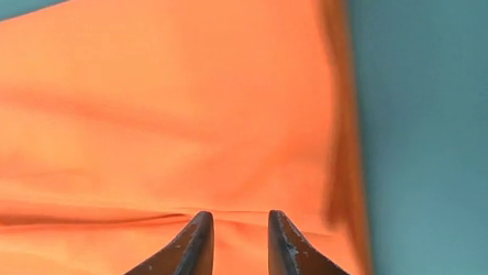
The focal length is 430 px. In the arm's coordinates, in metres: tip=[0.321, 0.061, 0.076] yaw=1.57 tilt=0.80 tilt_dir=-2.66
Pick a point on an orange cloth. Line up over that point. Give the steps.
Orange cloth: pixel (68, 129)
Where the gripper would land: (294, 183)
Error right in the image ~ -0.144 m
Error up in the image ~ 0.018 m
Image right, in the arm's axes = (cos(yaw), sin(yaw)) = (cos(1.57), sin(1.57)) = (0.001, 1.000)
Image up, in the arm's axes = (-sin(yaw), cos(yaw)) = (-1.000, 0.001)
Move = error right * image right + error up * image up = -0.144 * (0.001, 1.000) + 0.018 * (-1.000, 0.001) = (-0.018, -0.144) m
New position = tip + move = (0.321, 0.061) + (-0.018, -0.144) = (0.303, -0.083) m
Distance to move = sqrt((-0.018)**2 + (-0.144)**2) = 0.145 m
Already lined up (within 0.02 m)? 0.145 >= 0.02, so no
